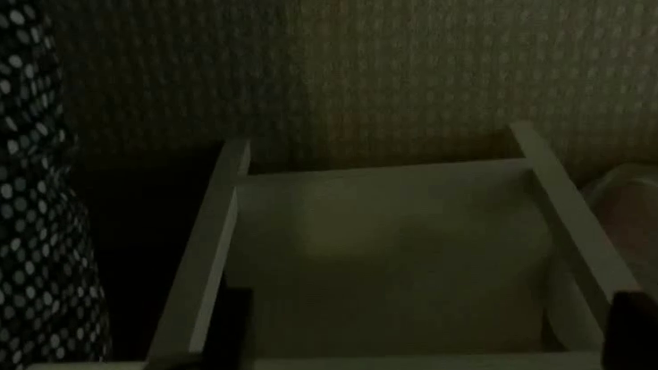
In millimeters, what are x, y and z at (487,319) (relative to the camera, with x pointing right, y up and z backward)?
(181, -154, -748)

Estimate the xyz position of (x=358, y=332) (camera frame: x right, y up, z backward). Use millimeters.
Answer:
(34, -175, -763)

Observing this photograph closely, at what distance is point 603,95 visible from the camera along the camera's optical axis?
0.709 m

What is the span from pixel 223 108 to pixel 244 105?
0.080 ft

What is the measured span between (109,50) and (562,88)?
479 millimetres

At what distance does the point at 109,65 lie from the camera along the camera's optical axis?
2.335ft

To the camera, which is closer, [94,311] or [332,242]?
[94,311]

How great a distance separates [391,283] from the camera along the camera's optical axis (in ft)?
2.382

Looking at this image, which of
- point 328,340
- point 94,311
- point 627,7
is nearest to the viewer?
point 94,311

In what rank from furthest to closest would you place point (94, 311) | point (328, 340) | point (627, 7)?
point (328, 340) → point (627, 7) → point (94, 311)

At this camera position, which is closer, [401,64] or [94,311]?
[94,311]

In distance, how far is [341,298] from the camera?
2.419 ft

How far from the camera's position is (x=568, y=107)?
2.353 feet

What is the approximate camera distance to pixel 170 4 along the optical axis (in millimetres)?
677

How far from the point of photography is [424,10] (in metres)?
0.671

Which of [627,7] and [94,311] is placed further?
[627,7]

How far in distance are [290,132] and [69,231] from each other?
504mm

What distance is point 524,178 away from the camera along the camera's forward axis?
0.671 meters

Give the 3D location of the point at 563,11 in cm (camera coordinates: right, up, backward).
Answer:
(22.9, 16.9, -66.8)

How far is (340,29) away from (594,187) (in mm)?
334

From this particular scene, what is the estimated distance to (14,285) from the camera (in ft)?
0.693

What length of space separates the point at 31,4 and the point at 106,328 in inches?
5.35

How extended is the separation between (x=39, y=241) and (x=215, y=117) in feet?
1.715
